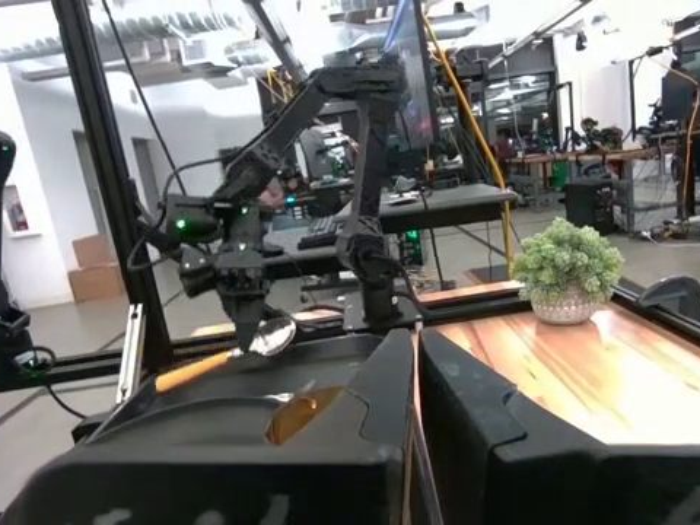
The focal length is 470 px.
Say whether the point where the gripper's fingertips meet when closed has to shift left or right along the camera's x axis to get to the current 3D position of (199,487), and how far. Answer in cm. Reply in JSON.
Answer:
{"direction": "left", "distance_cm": 2.8}

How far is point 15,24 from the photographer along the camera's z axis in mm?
4096

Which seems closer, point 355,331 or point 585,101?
point 355,331

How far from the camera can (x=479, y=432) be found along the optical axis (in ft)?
0.209

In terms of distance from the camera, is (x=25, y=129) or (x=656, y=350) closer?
(x=656, y=350)

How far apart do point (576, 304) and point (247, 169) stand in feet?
1.660

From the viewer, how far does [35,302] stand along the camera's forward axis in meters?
4.927

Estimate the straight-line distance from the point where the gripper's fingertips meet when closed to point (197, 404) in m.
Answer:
0.542

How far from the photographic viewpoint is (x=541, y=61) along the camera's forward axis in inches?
195.93

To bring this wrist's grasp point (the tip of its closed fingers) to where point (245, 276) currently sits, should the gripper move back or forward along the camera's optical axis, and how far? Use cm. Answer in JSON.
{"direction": "forward", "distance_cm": 51.7}

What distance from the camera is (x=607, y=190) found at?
400.3 centimetres

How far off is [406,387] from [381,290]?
0.683m

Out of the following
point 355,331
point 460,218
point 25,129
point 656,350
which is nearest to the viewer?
point 656,350

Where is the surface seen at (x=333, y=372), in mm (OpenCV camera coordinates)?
(-22, 149, 645)

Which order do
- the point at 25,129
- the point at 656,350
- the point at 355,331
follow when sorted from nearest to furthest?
the point at 656,350 → the point at 355,331 → the point at 25,129

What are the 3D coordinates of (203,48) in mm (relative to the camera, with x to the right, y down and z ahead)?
(-1412, -2070, 4657)

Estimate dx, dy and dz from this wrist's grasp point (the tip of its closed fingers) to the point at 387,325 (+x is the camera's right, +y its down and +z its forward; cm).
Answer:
(4.3, 8.1, 63.4)

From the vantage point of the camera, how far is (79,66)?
71.3 cm

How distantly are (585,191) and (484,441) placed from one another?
4524 millimetres

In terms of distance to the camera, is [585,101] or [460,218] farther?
[585,101]

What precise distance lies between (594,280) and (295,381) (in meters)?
0.432

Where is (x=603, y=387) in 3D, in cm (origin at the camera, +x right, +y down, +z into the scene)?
(28.4, 14.0, 51.2)

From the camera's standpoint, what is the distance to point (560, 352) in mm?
612

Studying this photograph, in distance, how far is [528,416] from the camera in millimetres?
65

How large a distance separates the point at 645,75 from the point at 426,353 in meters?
5.563

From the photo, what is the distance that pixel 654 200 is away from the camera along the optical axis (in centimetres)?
418.9

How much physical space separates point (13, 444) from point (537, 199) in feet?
15.439
